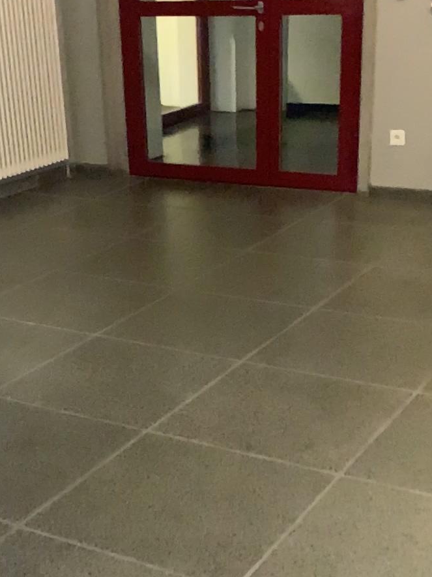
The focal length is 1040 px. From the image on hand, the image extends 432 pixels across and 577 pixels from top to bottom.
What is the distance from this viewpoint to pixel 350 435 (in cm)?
331

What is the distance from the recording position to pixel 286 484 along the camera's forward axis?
301 cm

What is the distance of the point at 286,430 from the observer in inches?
132

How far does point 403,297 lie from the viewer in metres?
4.57

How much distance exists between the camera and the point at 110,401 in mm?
3612

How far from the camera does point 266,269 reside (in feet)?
16.5
